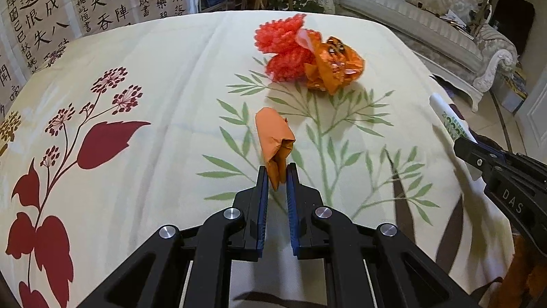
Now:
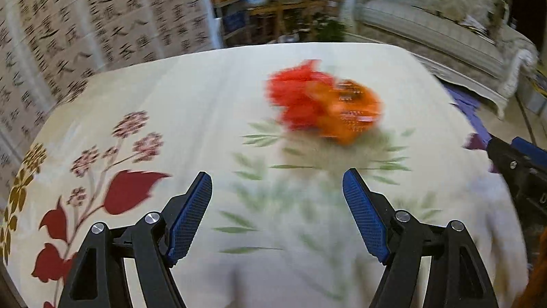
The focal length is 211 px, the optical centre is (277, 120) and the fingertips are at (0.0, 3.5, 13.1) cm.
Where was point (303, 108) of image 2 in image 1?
[292, 56]
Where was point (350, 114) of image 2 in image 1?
[337, 64]
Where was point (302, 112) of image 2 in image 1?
[291, 60]
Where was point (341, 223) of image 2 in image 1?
[328, 168]
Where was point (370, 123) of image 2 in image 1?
[355, 76]
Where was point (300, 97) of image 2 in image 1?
[290, 44]
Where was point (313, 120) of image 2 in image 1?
[301, 69]
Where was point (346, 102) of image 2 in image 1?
[333, 54]
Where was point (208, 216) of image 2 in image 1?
[191, 160]
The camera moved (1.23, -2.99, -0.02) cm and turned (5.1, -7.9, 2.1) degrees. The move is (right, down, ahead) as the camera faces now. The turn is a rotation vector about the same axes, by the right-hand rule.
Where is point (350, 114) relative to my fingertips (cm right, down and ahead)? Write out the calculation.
Match in image 1: (337, 64)
Lens distortion: too large to triangulate
Depth ≈ 16.3 cm
Right of the camera ≈ 5.9 cm
Down from the camera ≈ -0.5 cm
Offset = (right, down, depth) - fingertips = (5.9, -0.5, 16.3) - (0.0, 3.5, 13.1) = (5.9, -4.0, 3.2) cm
Between the fingers? no
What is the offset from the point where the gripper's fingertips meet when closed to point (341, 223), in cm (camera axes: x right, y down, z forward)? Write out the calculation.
Match in image 1: (328, 168)
Lens distortion: too large to triangulate
Depth ≈ 13.6 cm
Right of the camera ≈ 4.7 cm
Down from the camera ≈ 7.5 cm
Offset = (right, down, depth) - fingertips = (4.7, 7.5, 13.6) - (0.0, 3.5, 13.1) = (4.7, 4.0, 0.5) cm
Between the fingers? no
